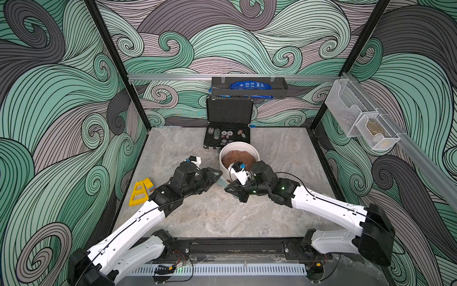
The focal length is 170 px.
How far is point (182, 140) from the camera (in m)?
1.16
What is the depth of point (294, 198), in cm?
52.7
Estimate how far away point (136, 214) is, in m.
0.48
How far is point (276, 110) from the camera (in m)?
1.18
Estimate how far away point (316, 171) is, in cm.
100.7
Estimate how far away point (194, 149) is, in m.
1.11
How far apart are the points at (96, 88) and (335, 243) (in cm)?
109.0
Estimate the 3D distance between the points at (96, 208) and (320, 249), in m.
0.92
